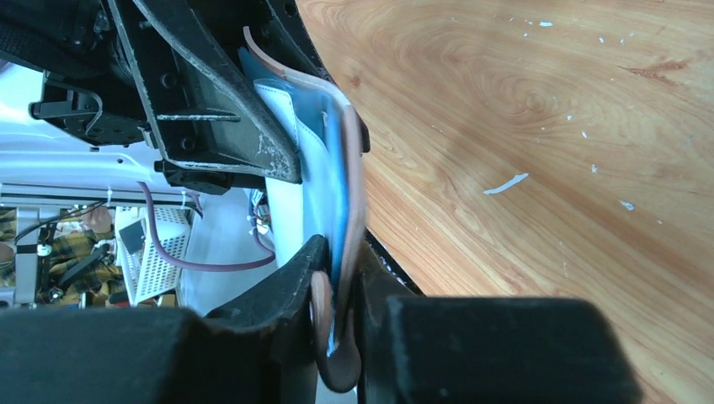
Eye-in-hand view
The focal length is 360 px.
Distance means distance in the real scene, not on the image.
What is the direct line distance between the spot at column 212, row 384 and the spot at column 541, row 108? They're about 0.246 m apart.
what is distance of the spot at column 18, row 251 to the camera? 0.675 m from the camera.
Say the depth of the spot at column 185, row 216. 0.861 m or so.
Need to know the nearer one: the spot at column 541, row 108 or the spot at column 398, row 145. Should be the spot at column 541, row 108.
